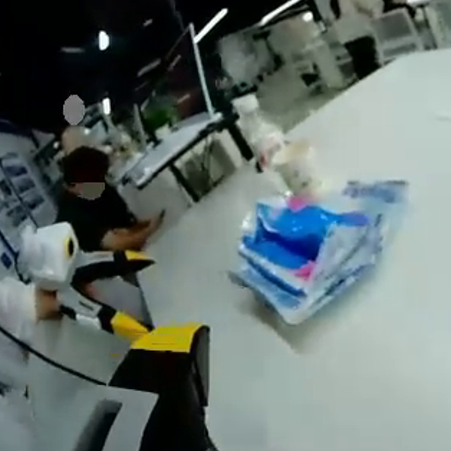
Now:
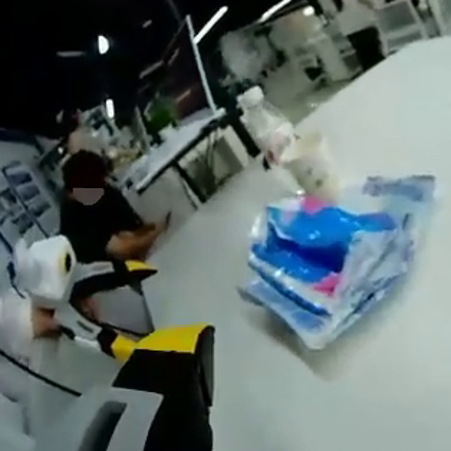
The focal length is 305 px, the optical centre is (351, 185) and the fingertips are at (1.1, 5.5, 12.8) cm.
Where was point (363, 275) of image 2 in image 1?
[336, 263]
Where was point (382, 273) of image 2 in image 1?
[353, 262]
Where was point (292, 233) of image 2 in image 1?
[278, 227]
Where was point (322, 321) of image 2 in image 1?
[299, 300]
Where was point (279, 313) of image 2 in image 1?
[263, 294]
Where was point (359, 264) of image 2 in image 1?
[333, 254]
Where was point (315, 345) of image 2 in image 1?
[292, 320]
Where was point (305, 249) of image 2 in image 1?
[288, 240]
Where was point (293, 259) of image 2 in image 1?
[277, 249]
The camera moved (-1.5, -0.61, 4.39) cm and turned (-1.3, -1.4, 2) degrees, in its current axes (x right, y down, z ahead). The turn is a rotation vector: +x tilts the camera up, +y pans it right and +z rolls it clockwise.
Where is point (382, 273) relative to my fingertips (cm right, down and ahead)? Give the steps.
Match in image 1: (353, 262)
Lens distortion: too large to triangulate
Estimated depth ≈ 26.0 cm
Right of the camera ≈ 2.7 cm
Down from the camera ≈ 7.7 cm
From the fingertips = (right, down, depth) - fingertips = (2.7, 7.7, 26.0) - (1.1, 5.5, 12.8) = (1.6, 2.2, 13.2) cm
Would closing now pinch that exact spot? no
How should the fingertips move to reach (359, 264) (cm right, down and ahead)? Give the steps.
Match in image 1: (333, 254)
Lens distortion: too large to triangulate
Estimated depth ≈ 24.6 cm
Right of the camera = (x - centre x) * depth / focal length = (359 - 351) * 24.6 / 305 = 0.6 cm
Down from the camera = (y - centre y) * depth / focal length = (264 - 185) * 24.6 / 305 = 6.4 cm
From the fingertips = (right, down, depth) - fingertips = (0.6, 6.4, 24.6) - (1.1, 5.5, 12.8) = (-0.5, 0.9, 11.8) cm
Would closing now pinch that exact spot? no
